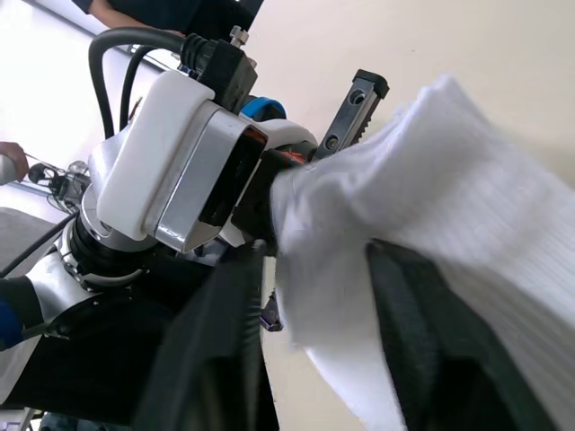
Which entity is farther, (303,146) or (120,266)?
(120,266)

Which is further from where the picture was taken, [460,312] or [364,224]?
[364,224]

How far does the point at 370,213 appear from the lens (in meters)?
0.097

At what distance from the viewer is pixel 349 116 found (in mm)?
140

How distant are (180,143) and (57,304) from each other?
262 millimetres

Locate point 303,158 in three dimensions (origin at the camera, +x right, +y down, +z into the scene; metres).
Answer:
(0.007, -0.024, 0.155)

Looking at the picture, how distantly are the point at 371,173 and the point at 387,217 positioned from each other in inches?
0.50

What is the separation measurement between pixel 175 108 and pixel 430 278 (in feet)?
0.249

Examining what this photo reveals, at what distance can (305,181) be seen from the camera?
0.109 metres

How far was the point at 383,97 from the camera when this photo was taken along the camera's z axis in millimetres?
144

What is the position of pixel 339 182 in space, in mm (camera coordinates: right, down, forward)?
(15, -9, 101)

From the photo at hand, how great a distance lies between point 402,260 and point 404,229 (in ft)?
0.049

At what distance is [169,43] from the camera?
115 mm

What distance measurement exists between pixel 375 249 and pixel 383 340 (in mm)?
22

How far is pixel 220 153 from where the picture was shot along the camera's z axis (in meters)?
0.097

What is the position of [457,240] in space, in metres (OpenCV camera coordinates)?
(0.042, 0.007, 0.086)

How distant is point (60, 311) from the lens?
0.930 ft

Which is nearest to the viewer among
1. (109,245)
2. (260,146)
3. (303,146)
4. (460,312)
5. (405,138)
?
(460,312)

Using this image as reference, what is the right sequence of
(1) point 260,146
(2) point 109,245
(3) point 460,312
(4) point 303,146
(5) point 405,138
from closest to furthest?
(3) point 460,312 < (5) point 405,138 < (1) point 260,146 < (4) point 303,146 < (2) point 109,245

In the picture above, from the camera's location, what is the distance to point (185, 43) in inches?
4.22

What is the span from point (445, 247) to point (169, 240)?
7.2cm

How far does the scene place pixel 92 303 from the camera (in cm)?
28.9

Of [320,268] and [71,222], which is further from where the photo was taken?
[71,222]
